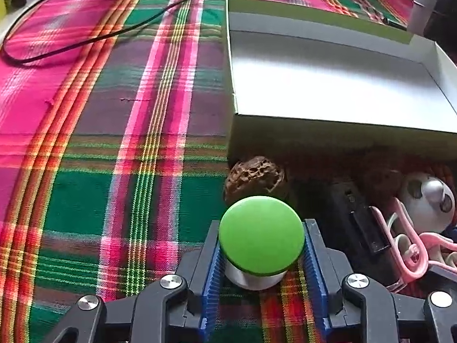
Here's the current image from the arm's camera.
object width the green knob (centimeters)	3.2
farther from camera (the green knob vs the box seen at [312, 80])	box
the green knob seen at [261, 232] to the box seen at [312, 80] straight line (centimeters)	14.7
